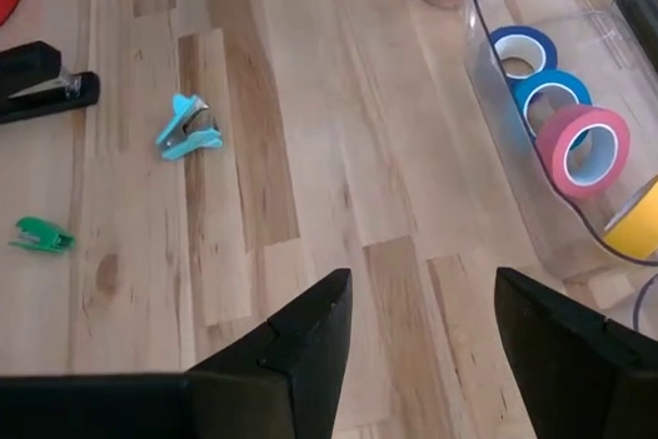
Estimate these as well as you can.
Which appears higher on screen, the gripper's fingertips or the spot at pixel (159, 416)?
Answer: the gripper's fingertips
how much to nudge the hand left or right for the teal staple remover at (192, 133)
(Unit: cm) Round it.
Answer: left 18 cm
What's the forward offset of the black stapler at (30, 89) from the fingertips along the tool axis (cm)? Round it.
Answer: 27 cm
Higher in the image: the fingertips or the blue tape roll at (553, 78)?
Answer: the blue tape roll at (553, 78)
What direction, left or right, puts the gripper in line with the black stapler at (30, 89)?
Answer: left
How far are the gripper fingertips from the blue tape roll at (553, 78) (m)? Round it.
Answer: 0.24 m
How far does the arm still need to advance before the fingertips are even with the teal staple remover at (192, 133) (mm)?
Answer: 246 mm
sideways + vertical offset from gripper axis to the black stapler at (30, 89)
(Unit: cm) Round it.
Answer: left 32 cm / up 3 cm
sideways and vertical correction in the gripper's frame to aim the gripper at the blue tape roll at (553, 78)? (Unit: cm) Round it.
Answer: right 11 cm / up 4 cm
